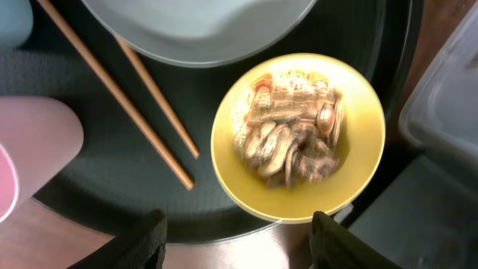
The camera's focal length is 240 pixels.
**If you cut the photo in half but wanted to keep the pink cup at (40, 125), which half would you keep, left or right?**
left

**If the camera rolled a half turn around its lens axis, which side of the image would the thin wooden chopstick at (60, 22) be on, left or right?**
right

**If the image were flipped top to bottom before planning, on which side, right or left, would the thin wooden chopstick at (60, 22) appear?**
left

